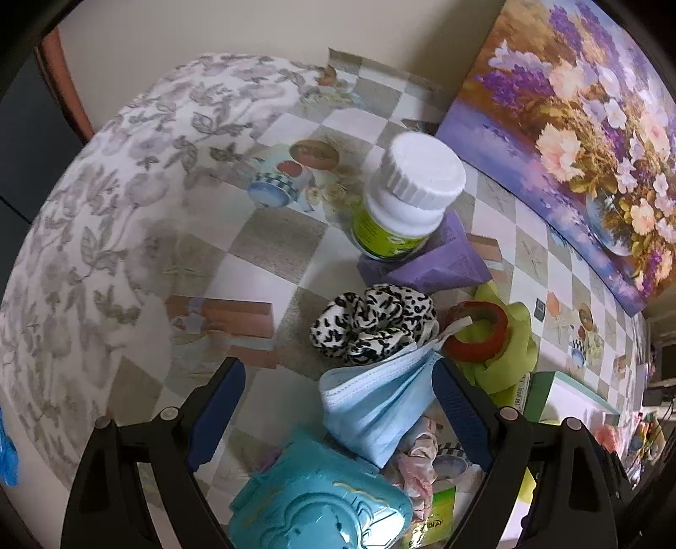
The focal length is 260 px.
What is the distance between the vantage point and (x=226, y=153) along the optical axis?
0.229m

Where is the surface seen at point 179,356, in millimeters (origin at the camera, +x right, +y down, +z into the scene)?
(-124, 52, 173)

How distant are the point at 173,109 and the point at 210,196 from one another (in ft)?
0.656

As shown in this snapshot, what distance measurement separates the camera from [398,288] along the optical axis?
0.574 ft

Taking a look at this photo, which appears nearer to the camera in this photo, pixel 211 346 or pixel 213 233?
pixel 211 346

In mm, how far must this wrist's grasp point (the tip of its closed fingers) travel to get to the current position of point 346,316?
46

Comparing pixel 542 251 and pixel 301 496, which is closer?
pixel 301 496

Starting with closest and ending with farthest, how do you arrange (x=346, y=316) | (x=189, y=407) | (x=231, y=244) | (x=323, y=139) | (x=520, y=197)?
(x=189, y=407)
(x=346, y=316)
(x=231, y=244)
(x=323, y=139)
(x=520, y=197)

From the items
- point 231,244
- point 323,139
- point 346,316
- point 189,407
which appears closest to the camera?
point 189,407

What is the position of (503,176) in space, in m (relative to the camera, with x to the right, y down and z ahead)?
(0.218, -0.149, 0.265)

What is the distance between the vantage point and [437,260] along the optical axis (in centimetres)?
17.5

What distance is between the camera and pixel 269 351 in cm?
18.6

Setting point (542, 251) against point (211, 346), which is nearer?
point (211, 346)

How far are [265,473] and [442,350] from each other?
15.2 centimetres

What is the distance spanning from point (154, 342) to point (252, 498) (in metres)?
0.149

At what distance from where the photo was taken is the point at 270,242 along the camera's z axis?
210mm

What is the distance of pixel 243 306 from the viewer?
192 mm

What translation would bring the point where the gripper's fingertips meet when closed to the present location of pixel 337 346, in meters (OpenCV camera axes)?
(0.001, 0.003, 0.039)

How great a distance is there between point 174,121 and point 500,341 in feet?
1.409

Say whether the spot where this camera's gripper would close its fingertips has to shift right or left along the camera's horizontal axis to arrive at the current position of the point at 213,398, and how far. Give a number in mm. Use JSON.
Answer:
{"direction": "left", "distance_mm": 43}

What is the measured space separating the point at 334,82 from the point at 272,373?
37.3 centimetres

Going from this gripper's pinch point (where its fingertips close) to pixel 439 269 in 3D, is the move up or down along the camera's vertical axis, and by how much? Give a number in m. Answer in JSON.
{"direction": "up", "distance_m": 0.049}

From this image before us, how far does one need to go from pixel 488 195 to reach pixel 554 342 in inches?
7.85

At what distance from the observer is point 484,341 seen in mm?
171

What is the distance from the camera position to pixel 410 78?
24.6cm

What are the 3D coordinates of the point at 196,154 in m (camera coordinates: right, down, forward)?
(-0.153, -0.148, 0.225)

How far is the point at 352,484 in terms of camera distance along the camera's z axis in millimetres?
94
